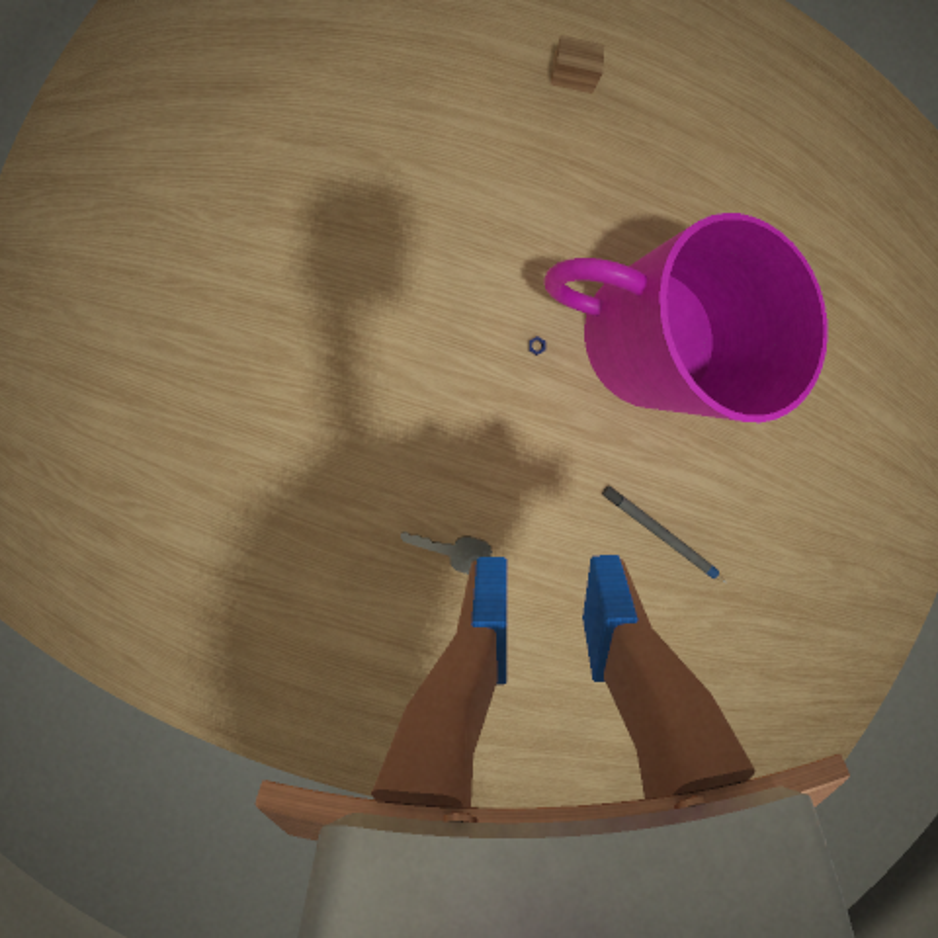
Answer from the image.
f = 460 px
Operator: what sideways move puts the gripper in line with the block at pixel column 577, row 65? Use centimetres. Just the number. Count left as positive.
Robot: -3.3
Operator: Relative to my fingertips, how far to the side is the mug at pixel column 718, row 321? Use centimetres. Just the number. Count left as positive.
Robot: -12.1
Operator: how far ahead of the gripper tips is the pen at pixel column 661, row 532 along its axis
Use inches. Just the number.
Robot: 5.6
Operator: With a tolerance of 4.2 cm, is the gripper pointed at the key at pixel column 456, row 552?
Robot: No
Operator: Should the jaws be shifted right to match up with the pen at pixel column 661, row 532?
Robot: Yes
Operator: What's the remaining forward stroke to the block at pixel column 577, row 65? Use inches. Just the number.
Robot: 8.5
